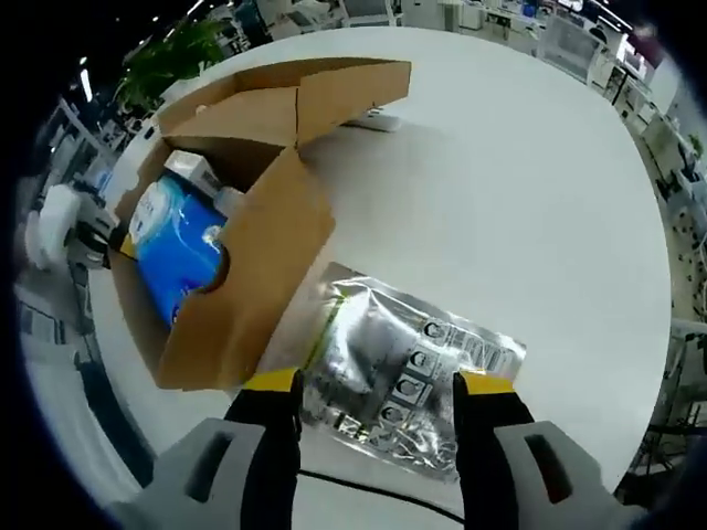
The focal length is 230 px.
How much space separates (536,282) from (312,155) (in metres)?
0.252

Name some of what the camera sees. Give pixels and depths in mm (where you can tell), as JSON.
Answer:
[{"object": "thin black cable", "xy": [366, 487]}, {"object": "silver foil pouch", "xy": [409, 369], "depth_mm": 142}]

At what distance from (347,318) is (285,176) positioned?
10.1cm

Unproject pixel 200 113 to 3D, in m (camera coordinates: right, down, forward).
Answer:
(-0.248, -0.227, 0.214)

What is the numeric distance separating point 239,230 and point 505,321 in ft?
0.591

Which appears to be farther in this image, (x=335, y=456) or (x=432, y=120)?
(x=432, y=120)

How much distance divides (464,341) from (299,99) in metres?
0.170

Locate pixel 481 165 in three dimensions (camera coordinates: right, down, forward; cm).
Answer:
(11.2, -10.5, 20.0)

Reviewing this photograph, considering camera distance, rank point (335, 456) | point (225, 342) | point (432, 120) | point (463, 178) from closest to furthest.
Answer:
point (225, 342) → point (335, 456) → point (463, 178) → point (432, 120)

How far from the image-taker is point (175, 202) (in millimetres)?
168

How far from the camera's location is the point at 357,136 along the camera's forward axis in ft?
0.760

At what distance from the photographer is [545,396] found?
0.124m

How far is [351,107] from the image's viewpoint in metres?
0.120

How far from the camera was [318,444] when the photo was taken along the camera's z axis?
0.454 feet

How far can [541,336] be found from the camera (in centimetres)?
14.1

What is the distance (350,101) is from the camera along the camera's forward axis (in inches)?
4.52

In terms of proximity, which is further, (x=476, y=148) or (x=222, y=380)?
(x=476, y=148)

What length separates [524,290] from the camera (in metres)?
0.156
